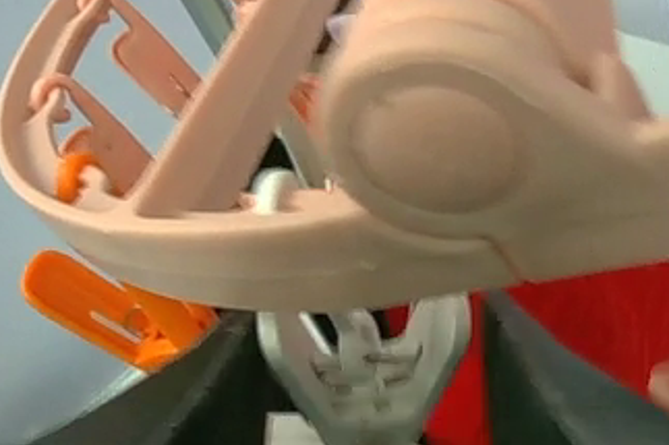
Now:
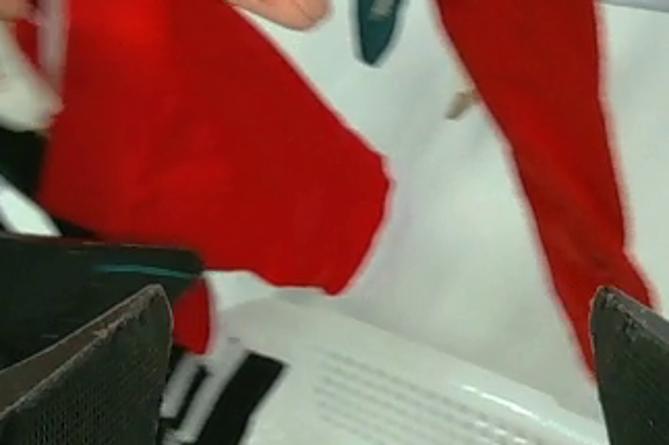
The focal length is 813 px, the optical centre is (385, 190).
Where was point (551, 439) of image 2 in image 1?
out of view
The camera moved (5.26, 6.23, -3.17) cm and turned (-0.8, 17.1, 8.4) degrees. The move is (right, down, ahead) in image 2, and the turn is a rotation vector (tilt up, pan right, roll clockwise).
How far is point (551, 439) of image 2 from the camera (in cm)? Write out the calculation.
Match in image 1: out of view, so can't triangulate
Estimated depth ~ 38.6 cm
